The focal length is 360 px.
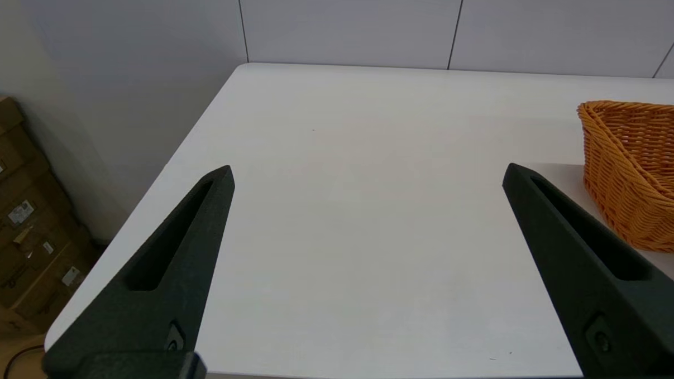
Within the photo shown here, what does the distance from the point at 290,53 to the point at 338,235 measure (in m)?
0.418

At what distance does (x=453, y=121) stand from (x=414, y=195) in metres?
0.184

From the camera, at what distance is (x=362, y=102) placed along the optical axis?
560 mm

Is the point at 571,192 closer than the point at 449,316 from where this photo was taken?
No

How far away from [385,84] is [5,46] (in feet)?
2.189

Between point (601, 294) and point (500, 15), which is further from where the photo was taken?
point (500, 15)

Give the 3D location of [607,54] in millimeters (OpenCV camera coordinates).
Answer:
(496, -247, 640)

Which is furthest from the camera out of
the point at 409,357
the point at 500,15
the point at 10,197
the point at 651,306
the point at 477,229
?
the point at 10,197

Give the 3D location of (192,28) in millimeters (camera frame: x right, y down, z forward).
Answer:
(-245, -273, 617)

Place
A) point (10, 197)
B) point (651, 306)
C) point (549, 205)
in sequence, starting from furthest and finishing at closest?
point (10, 197), point (549, 205), point (651, 306)

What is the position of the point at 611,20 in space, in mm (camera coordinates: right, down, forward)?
(471, -290, 598)

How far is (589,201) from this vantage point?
40.4cm

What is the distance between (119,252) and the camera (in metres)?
0.334

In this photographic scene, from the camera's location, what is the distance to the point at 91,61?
2.162 feet

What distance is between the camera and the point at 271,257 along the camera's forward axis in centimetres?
33.6

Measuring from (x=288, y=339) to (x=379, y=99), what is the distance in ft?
1.328

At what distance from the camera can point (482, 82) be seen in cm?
63.2

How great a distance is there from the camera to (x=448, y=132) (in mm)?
506

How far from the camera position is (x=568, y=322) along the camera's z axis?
0.083 meters

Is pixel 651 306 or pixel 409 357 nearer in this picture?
pixel 651 306

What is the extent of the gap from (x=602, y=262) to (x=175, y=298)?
9.4 cm

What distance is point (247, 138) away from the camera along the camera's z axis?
1.572 feet

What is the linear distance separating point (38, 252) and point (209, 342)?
0.813 metres
